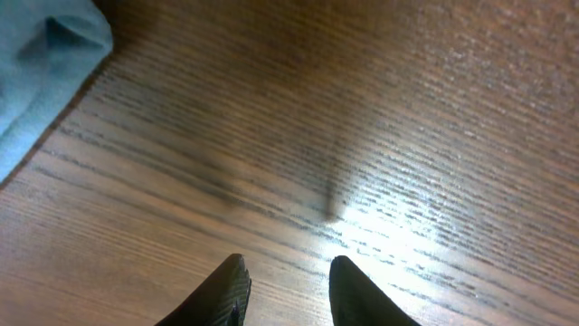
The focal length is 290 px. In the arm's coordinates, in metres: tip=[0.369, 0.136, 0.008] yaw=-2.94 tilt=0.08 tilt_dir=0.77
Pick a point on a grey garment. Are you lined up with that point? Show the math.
Grey garment: pixel (55, 31)
Spot straight below the gripper: (289, 234)
Gap right in the image ≈ -0.064 m
Gap up in the image ≈ 0.069 m
Image right, in the arm's axes = (cos(yaw), sin(yaw)) = (cos(-2.94), sin(-2.94)) = (-0.980, -0.200)
Image up, in the arm's axes = (-sin(yaw), cos(yaw)) = (0.200, -0.980)
Move = gap right * image right + gap up * image up = -0.064 * (-0.980, -0.200) + 0.069 * (0.200, -0.980) = (0.077, -0.055) m
Target = tip + move = (0.369, 0.136) + (0.077, -0.055) = (0.446, 0.081) m
Length of the move = sqrt(0.077^2 + (-0.055)^2) = 0.095 m
Lined up (within 0.02 m)? 0.095 >= 0.02, so no
